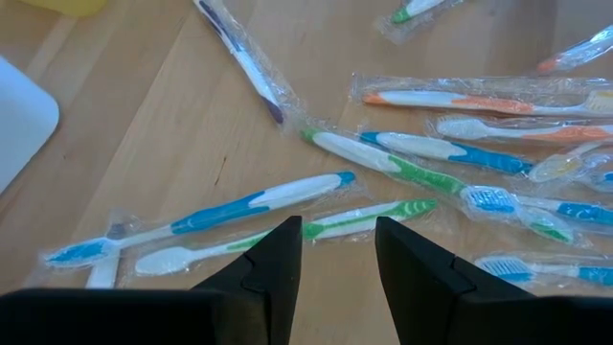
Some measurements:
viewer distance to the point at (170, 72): 23.0 centimeters
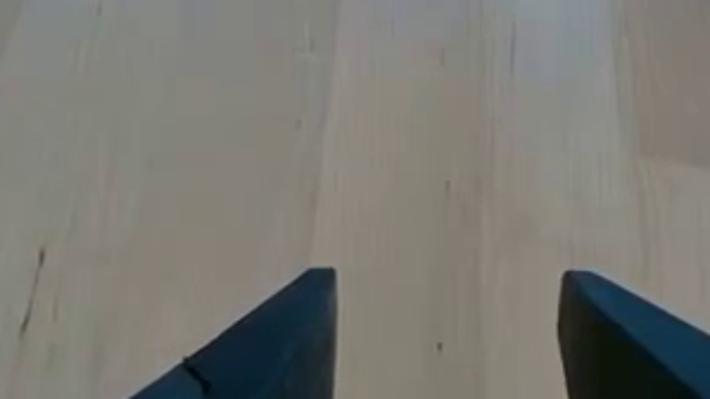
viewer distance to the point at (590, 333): 9.2 centimeters
